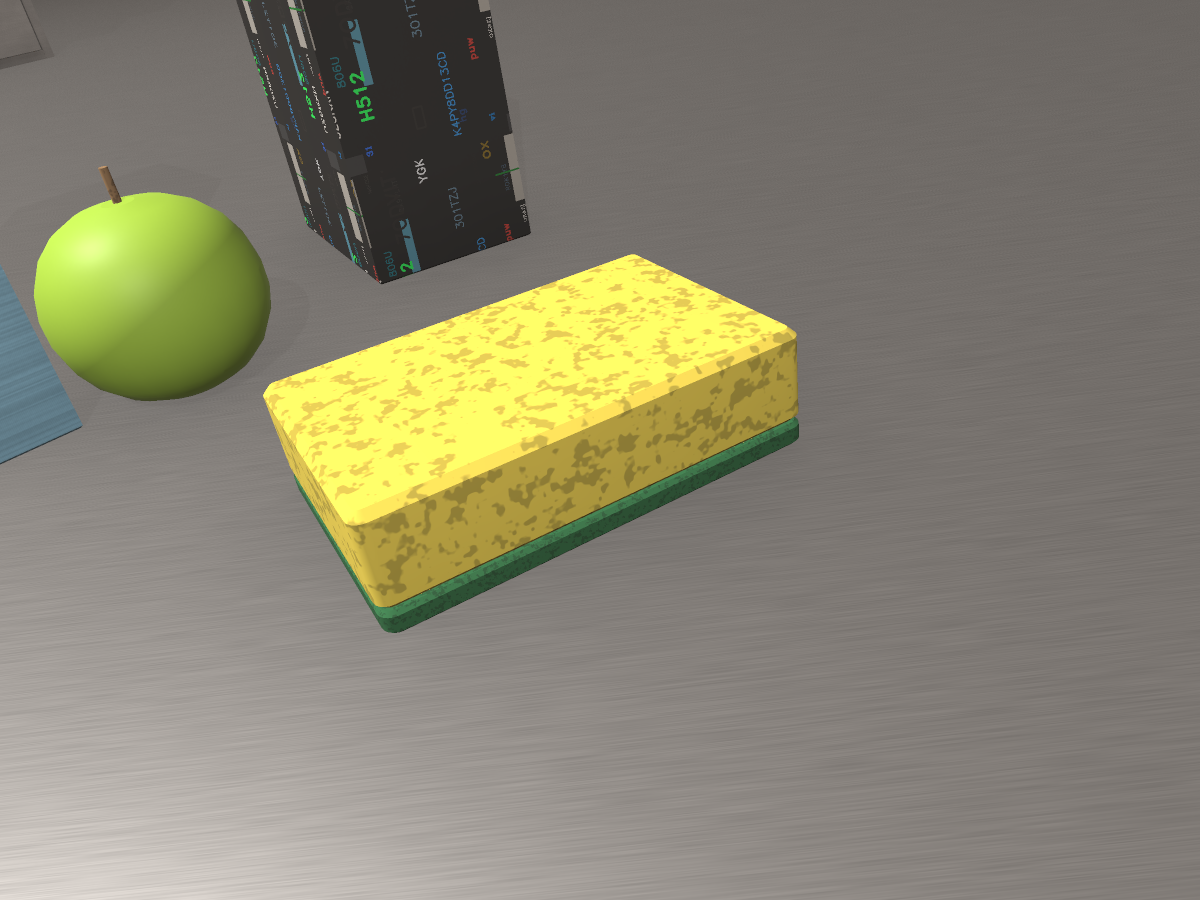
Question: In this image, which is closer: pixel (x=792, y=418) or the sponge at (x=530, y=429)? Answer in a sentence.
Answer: Between pixel (x=792, y=418) and the sponge at (x=530, y=429), the one closer to the camera is the sponge at (x=530, y=429).

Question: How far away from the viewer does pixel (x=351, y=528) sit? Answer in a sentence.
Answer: The camera is separated from pixel (x=351, y=528) by 174 millimeters.

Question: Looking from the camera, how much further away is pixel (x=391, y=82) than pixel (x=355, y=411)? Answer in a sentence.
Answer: The distance from the camera to pixel (x=391, y=82) minus the distance to pixel (x=355, y=411) comes out to 117 millimeters.

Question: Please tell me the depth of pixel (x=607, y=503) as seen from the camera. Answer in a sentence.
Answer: Pixel (x=607, y=503) lies at roughly 203 millimeters from the camera.

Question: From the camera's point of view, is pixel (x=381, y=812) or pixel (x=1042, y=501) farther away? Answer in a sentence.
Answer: For pixel (x=1042, y=501) versus pixel (x=381, y=812), the deeper object is pixel (x=1042, y=501).

